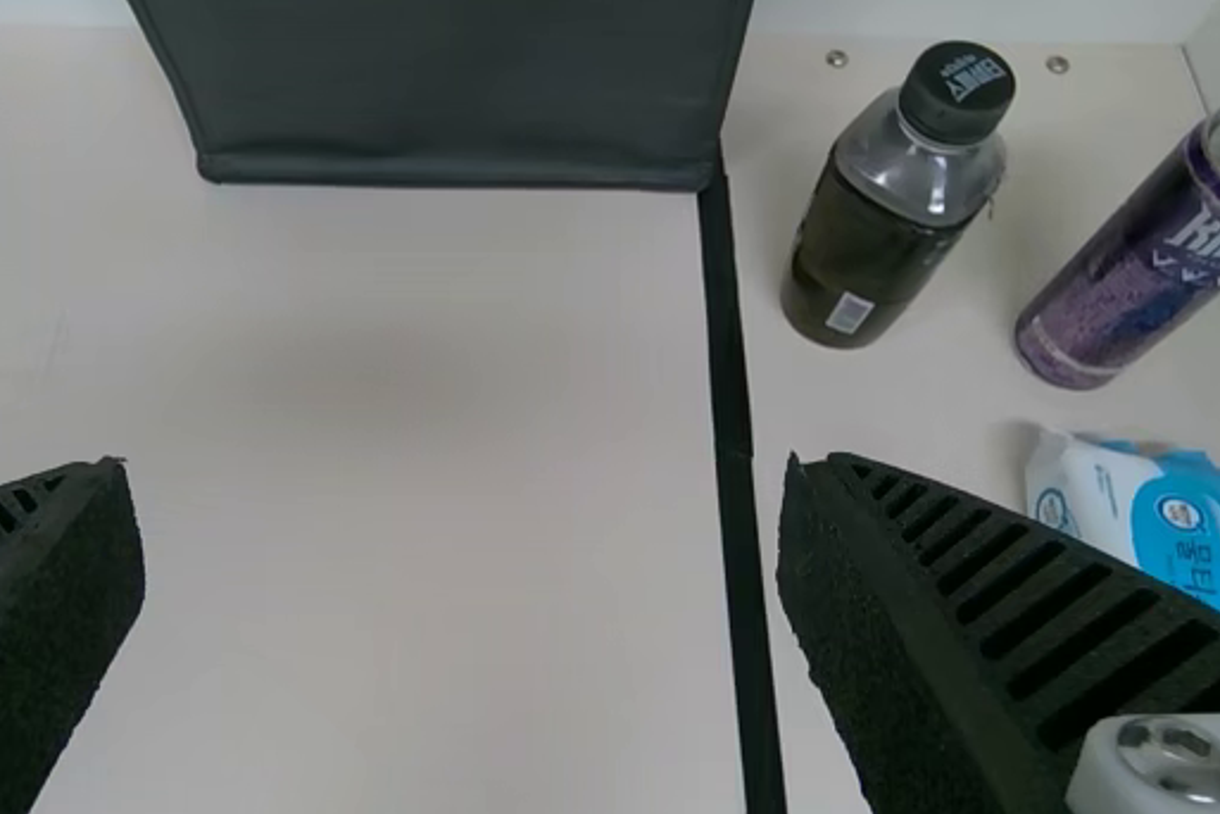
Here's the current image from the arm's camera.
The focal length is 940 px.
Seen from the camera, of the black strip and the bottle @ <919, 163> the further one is the black strip.
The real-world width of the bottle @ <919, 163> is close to 7 centimetres.
